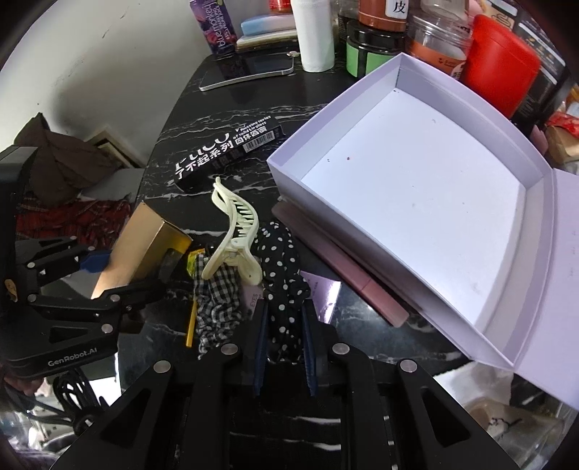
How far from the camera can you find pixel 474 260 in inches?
5.57

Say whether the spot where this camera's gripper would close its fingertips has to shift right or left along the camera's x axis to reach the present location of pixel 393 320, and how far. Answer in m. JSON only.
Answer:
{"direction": "right", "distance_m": 0.075}

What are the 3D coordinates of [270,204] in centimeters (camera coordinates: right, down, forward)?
(-1.2, -3.6, 18.9)

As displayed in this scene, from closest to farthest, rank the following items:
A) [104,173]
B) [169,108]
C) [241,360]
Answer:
[241,360]
[169,108]
[104,173]

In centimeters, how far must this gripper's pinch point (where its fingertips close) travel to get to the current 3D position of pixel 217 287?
4.6

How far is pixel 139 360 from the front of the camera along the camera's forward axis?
0.560 ft

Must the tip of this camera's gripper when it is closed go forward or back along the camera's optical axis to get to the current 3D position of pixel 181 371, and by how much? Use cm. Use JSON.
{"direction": "back", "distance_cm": 6.5}

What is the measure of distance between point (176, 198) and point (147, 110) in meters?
0.50

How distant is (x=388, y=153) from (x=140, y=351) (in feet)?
1.01

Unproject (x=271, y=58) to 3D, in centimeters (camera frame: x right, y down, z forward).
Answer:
(-2.1, -29.1, 25.2)

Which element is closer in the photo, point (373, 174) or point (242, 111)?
point (373, 174)

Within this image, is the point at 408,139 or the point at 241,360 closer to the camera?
the point at 241,360

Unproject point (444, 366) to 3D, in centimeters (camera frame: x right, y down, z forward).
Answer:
(13.0, 9.8, 12.8)

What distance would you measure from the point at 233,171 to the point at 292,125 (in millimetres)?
80

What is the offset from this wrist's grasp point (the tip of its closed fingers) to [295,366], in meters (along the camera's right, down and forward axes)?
(0.007, 0.053, 0.022)

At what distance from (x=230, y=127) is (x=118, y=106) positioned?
20.90 inches

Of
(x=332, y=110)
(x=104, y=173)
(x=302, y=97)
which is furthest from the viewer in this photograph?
(x=104, y=173)

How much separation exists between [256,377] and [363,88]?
0.22 m

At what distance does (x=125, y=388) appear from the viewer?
164mm

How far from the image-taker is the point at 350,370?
6.4 cm

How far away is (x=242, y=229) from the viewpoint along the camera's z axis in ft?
0.47

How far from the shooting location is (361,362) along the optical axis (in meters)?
0.07

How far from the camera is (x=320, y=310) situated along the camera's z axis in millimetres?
145

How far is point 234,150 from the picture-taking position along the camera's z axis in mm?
193

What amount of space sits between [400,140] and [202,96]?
272mm

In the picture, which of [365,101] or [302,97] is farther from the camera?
[302,97]

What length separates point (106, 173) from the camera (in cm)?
54.5
